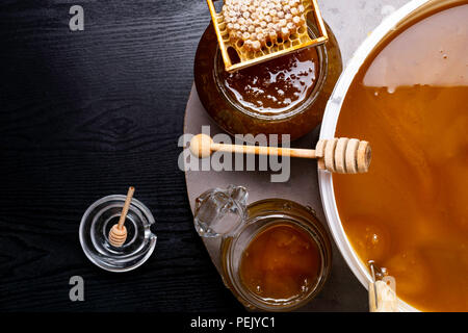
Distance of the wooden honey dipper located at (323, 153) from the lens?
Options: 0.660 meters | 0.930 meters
0.660 meters
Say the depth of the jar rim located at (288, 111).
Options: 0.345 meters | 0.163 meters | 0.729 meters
0.729 meters
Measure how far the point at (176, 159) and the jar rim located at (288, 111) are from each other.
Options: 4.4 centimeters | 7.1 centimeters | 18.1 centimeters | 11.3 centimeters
18.1 centimeters
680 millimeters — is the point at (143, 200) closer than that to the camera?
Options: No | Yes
No
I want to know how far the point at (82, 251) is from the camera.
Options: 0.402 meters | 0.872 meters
0.872 meters
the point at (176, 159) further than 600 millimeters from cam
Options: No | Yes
Yes
